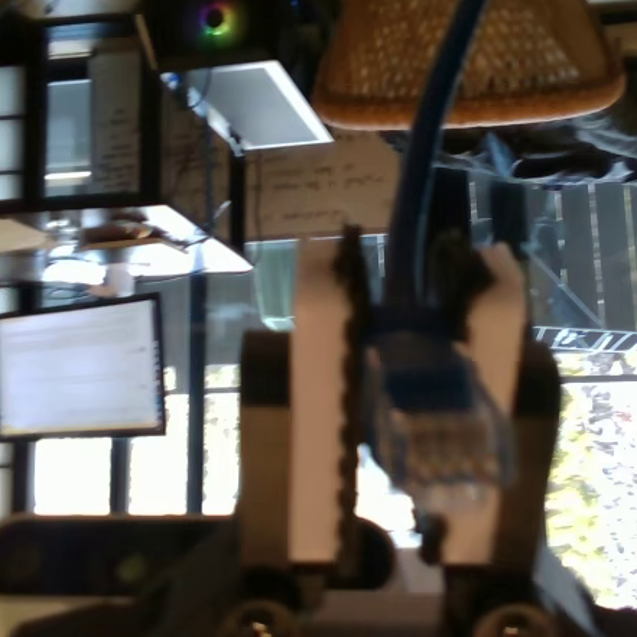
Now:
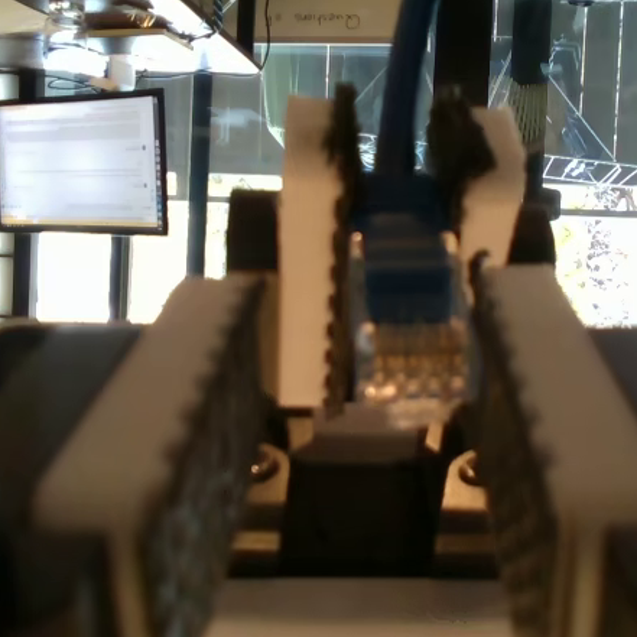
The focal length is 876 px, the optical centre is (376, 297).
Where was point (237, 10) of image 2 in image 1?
[229, 215]
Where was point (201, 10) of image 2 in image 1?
[194, 218]
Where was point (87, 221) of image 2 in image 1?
[86, 426]
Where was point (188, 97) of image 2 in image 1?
[184, 297]
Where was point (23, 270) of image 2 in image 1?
[21, 481]
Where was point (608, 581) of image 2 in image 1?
on the gripper
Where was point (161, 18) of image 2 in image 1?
[156, 228]
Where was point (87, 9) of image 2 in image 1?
[85, 225]
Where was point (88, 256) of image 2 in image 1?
[87, 461]
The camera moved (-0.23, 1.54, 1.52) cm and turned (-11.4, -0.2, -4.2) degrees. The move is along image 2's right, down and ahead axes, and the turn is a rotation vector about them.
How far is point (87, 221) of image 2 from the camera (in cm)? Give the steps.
Match in image 1: (86, 426)
Lens distortion: small
Corrected for the turn = (86, 426) rotated by (11.4, 0.2, 4.2) degrees = (89, 230)
Disparity in y = 230 - 221 = 9 px, too small to triangulate
Depth: about 196.0 cm
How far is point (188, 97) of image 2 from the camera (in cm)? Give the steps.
Match in image 1: (184, 297)
Lens distortion: small
Corrected for the turn = (184, 297) rotated by (11.4, 0.2, 4.2) degrees = (190, 106)
Disparity in y = 106 - 97 = 9 px, too small to triangulate
Depth: about 253.7 cm
